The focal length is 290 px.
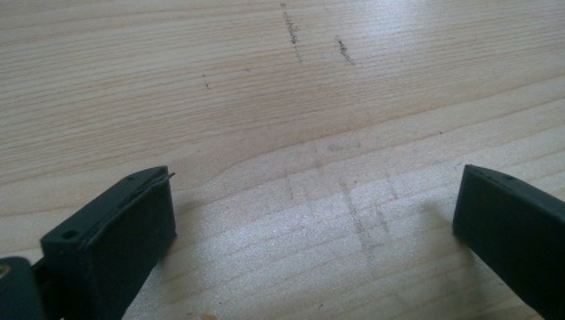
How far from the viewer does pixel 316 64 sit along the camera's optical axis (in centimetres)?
13.2

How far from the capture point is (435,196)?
0.11m

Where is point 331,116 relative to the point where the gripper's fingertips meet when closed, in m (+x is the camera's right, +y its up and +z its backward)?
(0.010, 0.025, -0.006)

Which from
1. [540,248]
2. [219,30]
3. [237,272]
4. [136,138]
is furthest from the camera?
[219,30]

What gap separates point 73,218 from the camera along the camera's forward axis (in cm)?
6.0

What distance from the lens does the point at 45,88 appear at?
127 mm

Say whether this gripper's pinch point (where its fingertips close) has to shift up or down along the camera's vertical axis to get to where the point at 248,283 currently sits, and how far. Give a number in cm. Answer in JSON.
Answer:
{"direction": "down", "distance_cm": 3.3}

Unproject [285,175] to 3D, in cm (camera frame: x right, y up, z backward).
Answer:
(0.1, -0.6, -10.9)

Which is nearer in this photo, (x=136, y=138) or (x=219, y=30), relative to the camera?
(x=136, y=138)

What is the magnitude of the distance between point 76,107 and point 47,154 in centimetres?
2.3

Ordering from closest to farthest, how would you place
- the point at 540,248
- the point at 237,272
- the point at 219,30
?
the point at 540,248 < the point at 237,272 < the point at 219,30

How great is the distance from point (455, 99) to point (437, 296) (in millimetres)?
80

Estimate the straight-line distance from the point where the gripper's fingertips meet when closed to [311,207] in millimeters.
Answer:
13

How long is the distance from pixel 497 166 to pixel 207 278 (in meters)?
0.12

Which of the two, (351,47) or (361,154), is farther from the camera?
(351,47)

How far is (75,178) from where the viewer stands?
0.358 feet

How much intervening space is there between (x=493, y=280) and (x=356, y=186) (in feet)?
0.17

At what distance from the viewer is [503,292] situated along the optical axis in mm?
90

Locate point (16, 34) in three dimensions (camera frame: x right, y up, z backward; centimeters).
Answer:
(-13.0, 6.2, -14.1)

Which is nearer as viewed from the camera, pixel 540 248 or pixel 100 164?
pixel 540 248

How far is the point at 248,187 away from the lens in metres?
0.11

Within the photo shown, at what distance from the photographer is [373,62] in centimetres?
13.2

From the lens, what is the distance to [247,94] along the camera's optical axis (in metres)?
0.12

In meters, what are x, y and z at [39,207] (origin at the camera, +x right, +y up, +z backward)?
(-0.089, -0.017, -0.104)

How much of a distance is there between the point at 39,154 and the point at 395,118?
14.4 cm

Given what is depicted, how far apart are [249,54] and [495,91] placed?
4.33 inches

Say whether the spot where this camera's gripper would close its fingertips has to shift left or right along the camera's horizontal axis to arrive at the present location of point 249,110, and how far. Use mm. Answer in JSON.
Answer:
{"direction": "left", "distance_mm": 23}
